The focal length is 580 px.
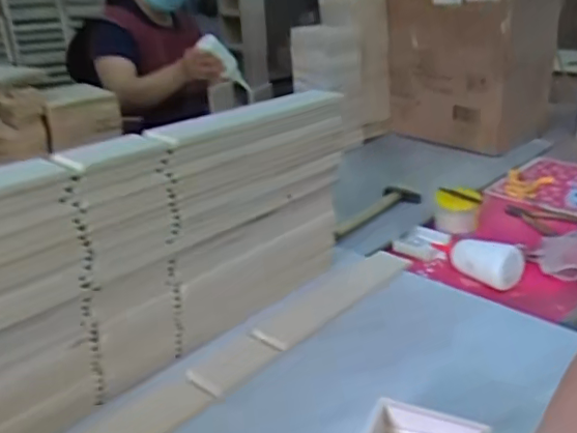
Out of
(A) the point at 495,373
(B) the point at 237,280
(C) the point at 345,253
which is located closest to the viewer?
(A) the point at 495,373

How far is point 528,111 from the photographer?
54.62 inches

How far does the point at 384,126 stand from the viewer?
4.787 feet

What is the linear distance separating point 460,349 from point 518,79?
84.2 cm

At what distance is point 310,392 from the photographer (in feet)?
1.979

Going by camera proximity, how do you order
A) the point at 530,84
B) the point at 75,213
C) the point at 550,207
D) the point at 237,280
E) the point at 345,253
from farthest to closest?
the point at 530,84 → the point at 550,207 → the point at 345,253 → the point at 237,280 → the point at 75,213

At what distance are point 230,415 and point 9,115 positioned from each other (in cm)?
72.1

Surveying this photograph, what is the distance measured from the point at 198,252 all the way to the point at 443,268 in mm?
401

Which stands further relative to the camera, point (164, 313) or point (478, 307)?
point (478, 307)

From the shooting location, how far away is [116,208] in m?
0.569

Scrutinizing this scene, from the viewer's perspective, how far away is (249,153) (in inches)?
26.86

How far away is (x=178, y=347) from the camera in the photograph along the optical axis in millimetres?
676

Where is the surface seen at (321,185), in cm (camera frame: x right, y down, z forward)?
(4.6, -4.2, 78.9)

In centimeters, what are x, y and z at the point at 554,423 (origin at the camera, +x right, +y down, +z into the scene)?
(17.0, 13.3, 35.6)

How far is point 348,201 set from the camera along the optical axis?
1238 millimetres

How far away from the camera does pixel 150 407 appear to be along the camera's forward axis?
603 millimetres

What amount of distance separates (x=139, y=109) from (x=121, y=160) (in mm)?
1196

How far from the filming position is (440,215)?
1023mm

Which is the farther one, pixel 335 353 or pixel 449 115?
pixel 449 115

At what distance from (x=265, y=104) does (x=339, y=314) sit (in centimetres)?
28.1

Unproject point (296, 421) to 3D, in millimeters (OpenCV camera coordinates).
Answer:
(8, 203, 571)

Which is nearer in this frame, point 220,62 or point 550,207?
point 550,207

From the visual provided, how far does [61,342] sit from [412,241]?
57.4 cm
